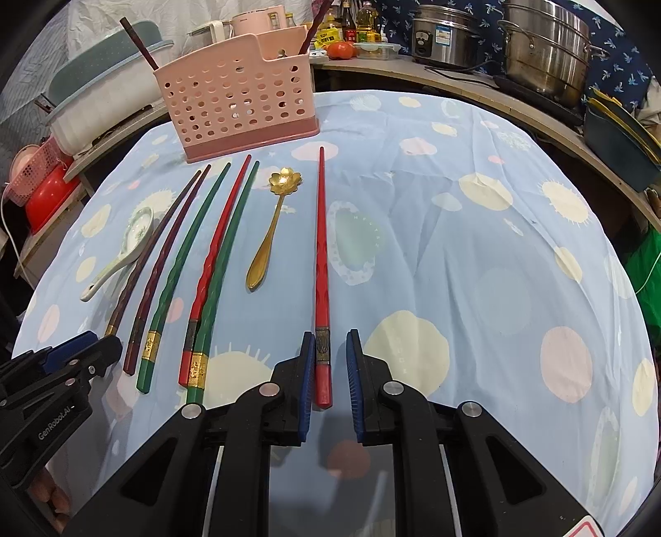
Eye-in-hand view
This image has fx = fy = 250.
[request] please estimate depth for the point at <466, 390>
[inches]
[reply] 4.1 inches or so.
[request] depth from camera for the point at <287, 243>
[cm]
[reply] Approximately 16.9 centimetres.
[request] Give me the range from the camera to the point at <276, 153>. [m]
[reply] It's about 0.251 metres away.
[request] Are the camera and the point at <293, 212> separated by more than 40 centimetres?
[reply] No.
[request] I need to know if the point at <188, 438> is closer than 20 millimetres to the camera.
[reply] No.
